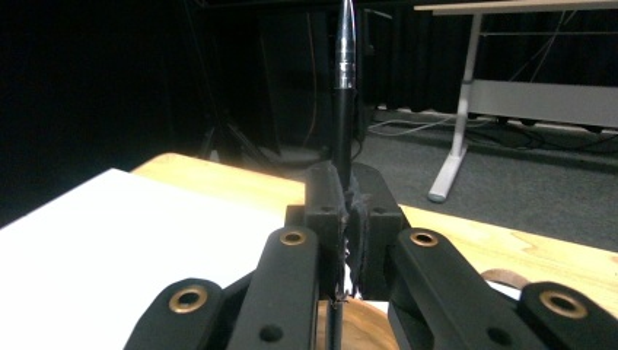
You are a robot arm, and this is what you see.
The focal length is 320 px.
Operator: the spot at 510,47 further from lens than the spot at 532,267
Answer yes or no.
Robot: yes
Operator: Estimate the distance from the camera to the spot at 178,172. In m, please. Number only.
Robot: 0.51
Operator: How far is the spot at 260,16 from where the picture was taken (m)? Number only.
Robot: 1.21
Operator: Camera-to-spot at 242,98 range (m)? Number only.
Robot: 1.44
Operator: Work out how far the spot at 523,70 is from the camera's viewpoint. In m, please. Number only.
Robot: 1.46
Operator: Can you tell how far the spot at 459,123 is from the camera (m)? Number only.
Robot: 1.46
